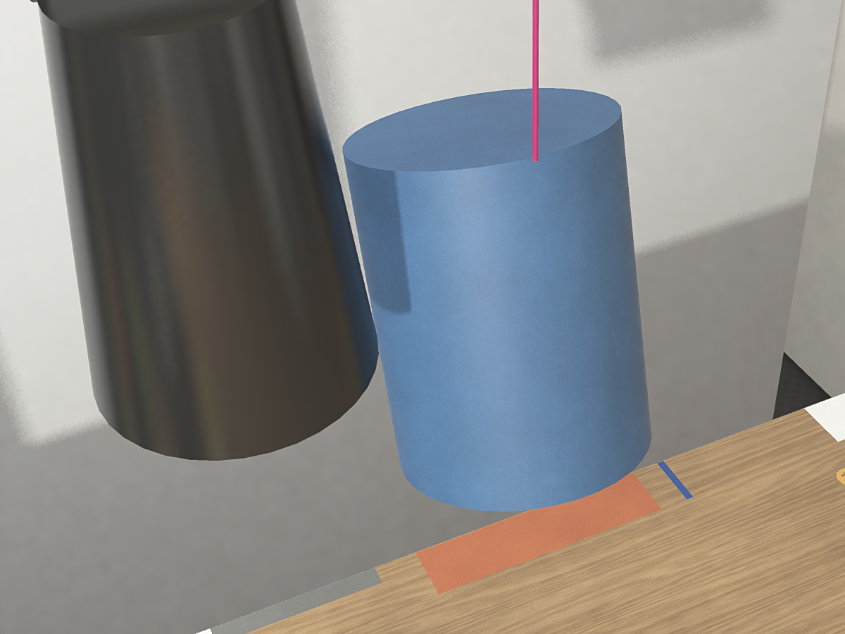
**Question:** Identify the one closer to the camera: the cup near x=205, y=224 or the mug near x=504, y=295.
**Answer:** the cup

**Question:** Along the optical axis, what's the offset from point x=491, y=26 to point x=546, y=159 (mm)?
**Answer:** approx. -529mm

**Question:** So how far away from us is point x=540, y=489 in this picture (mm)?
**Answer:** approx. 360mm

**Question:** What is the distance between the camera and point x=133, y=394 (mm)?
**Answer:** approx. 291mm

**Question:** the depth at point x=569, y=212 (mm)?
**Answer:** approx. 332mm

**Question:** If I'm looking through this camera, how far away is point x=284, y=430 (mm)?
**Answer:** approx. 294mm

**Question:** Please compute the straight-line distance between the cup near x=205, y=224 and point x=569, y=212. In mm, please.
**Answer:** approx. 110mm

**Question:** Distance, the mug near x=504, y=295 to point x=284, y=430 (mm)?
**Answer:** approx. 75mm

